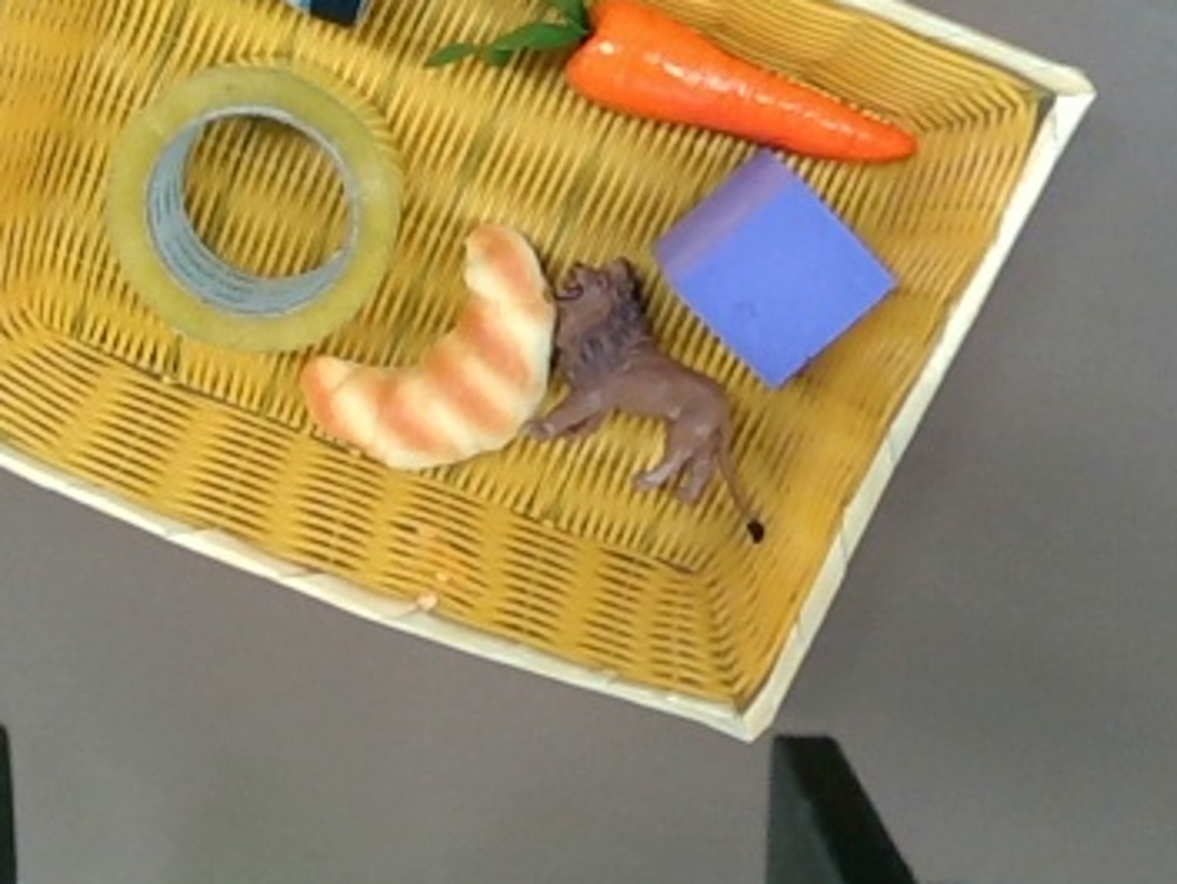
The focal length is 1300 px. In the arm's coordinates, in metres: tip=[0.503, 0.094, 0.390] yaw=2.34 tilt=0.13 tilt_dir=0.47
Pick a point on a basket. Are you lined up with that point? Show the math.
Basket: at (528, 558)
Going straight down, the gripper lands at: (487, 221)
Error right in the image ≈ 0.016 m
Error up in the image ≈ -0.143 m
Image right, in the arm's axes = (cos(yaw), sin(yaw)) = (cos(2.34), sin(2.34)) = (-0.696, 0.718)
Image up, in the arm's axes = (-sin(yaw), cos(yaw)) = (-0.718, -0.696)
Move = error right × image right + error up × image up = 0.016 × (-0.696, 0.718) + (-0.143) × (-0.718, -0.696) = (0.092, 0.111) m
New position = tip + move = (0.503, 0.094) + (0.092, 0.111) = (0.595, 0.205) m
Length of the move = √(0.092² + 0.111²) = 0.144 m
Lined up (within 0.02 m)? 0.144 ≥ 0.02, so no
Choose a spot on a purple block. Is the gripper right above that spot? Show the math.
Purple block: at (765, 265)
Going straight down, the gripper lands at: (487, 221)
Error right in the image ≈ 0.103 m
Error up in the image ≈ -0.007 m
Image right, in the arm's axes = (cos(yaw), sin(yaw)) = (cos(2.34), sin(2.34)) = (-0.696, 0.718)
Image up, in the arm's axes = (-sin(yaw), cos(yaw)) = (-0.718, -0.696)
Move = error right × image right + error up × image up = 0.103 × (-0.696, 0.718) + (-0.007) × (-0.718, -0.696) = (-0.067, 0.079) m
New position = tip + move = (0.503, 0.094) + (-0.067, 0.079) = (0.436, 0.173) m
Length of the move = √((-0.067)² + 0.079²) = 0.104 m
Lined up (within 0.02 m)? 0.104 ≥ 0.02, so no
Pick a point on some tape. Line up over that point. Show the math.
Tape: at (238, 308)
Going straight down, the gripper lands at: (487, 221)
Error right in the image ≈ -0.097 m
Error up in the image ≈ -0.027 m
Image right, in the arm's axes = (cos(yaw), sin(yaw)) = (cos(2.34), sin(2.34)) = (-0.696, 0.718)
Image up, in the arm's axes = (-sin(yaw), cos(yaw)) = (-0.718, -0.696)
Move = error right × image right + error up × image up = -0.097 × (-0.696, 0.718) + (-0.027) × (-0.718, -0.696) = (0.087, -0.051) m
New position = tip + move = (0.503, 0.094) + (0.087, -0.051) = (0.590, 0.043) m
Length of the move = √(0.087² + (-0.051)²) = 0.101 m
Lined up before the move (within 0.02 m)? 0.101 ≥ 0.02, so no
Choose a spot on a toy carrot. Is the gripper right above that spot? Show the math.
Toy carrot: at (638, 58)
Going straight down, the gripper lands at: (487, 221)
Error right in the image ≈ 0.058 m
Error up in the image ≈ 0.067 m
Image right, in the arm's axes = (cos(yaw), sin(yaw)) = (cos(2.34), sin(2.34)) = (-0.696, 0.718)
Image up, in the arm's axes = (-sin(yaw), cos(yaw)) = (-0.718, -0.696)
Move = error right × image right + error up × image up = 0.058 × (-0.696, 0.718) + 0.067 × (-0.718, -0.696) = (-0.088, -0.005) m
New position = tip + move = (0.503, 0.094) + (-0.088, -0.005) = (0.415, 0.089) m
Length of the move = √((-0.088)² + (-0.005)²) = 0.088 m
Lined up (within 0.02 m)? 0.088 ≥ 0.02, so no
